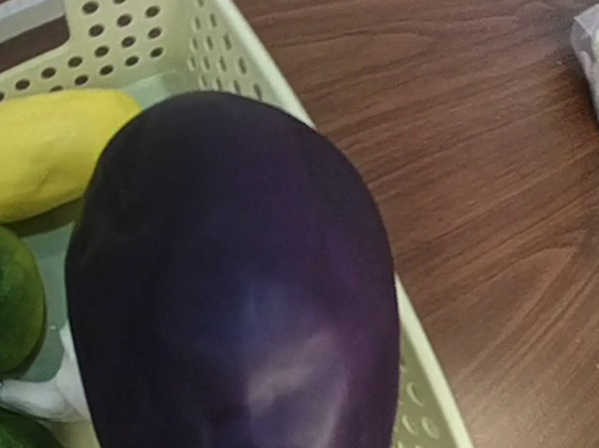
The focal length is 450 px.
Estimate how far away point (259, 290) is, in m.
0.064
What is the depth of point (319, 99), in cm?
25.2
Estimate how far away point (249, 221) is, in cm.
6.7
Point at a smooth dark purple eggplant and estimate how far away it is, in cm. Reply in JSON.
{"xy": [232, 276], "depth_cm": 6.4}
